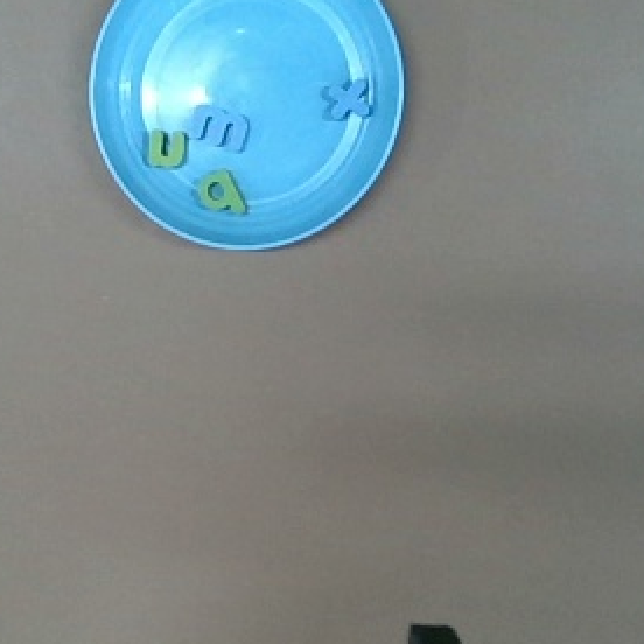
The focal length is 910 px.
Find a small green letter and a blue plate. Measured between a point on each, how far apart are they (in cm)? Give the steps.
Small green letter: at (218, 185), depth ~ 59.9 cm
Blue plate: at (248, 57), depth ~ 58.7 cm
Difference in the image plane ~ 8.4 cm
Depth difference = 59.9 - 58.7 = 1.2 cm
Straight-line distance = sqrt(difference in the image plane**2 + depth difference**2) = sqrt(8.4**2 + 1.2**2) = 8.5 cm
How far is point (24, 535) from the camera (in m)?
0.661
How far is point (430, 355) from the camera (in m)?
0.615
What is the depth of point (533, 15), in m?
0.573
